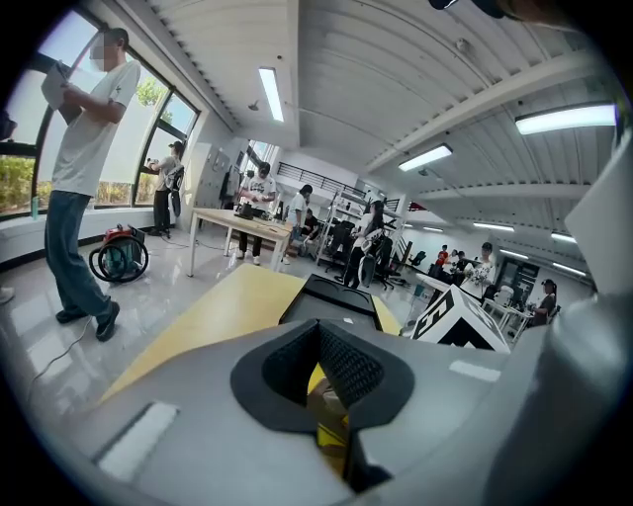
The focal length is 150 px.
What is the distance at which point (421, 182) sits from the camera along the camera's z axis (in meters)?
8.44

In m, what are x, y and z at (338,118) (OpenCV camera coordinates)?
(0.747, -6.064, 5.423)

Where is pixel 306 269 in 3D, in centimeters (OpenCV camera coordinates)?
(-81.6, 92.3, 748.3)

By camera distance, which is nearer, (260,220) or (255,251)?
(260,220)

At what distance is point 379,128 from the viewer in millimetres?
5319

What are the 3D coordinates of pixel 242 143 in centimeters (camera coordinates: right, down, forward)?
(-614.7, -834.1, 927.2)

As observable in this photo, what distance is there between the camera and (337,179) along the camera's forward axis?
11.41 metres

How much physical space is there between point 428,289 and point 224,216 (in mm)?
12689

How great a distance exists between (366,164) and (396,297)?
8.80m

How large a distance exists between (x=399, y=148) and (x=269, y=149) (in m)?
10.21

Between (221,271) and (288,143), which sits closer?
(221,271)

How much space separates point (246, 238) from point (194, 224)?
9.654 ft

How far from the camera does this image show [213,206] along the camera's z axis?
7.49 metres

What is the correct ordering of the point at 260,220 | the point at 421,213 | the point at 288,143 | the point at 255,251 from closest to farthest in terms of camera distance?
the point at 260,220 < the point at 255,251 < the point at 288,143 < the point at 421,213

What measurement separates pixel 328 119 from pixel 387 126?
2622 mm

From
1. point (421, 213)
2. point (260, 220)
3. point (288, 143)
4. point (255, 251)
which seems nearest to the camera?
point (260, 220)

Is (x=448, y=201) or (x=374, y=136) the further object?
(x=448, y=201)

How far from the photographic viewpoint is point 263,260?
6557 mm

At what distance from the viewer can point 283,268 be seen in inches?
259.93

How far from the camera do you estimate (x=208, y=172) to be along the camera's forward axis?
5.96 metres

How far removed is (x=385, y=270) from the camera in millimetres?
8803

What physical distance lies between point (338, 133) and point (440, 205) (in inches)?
366.95

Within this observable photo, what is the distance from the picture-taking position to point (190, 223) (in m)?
5.99
